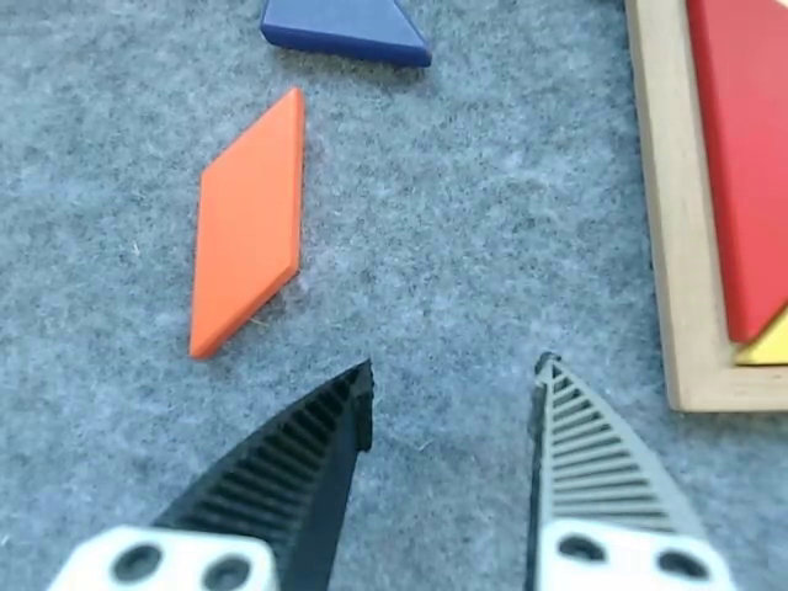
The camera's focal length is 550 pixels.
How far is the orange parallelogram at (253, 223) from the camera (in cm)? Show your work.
Actual span: about 2.6 cm
Edge pixels: (198, 220), (299, 226)
Span in the image = sqrt((299 - 198)^2 + (226 - 220)^2) = 101 px
Depth = focal length * actual span / span in the image = 550 * 2.6 / 101 = 14.2 cm
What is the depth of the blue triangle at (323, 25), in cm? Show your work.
Actual span: about 4.3 cm
Edge pixels: (261, 20), (420, 34)
Span in the image = sqrt((420 - 261)^2 + (34 - 20)^2) = 160 px
Depth = focal length * actual span / span in the image = 550 * 4.3 / 160 = 14.8 cm
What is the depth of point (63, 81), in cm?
16.3
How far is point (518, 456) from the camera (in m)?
0.13
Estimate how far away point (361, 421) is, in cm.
11.3
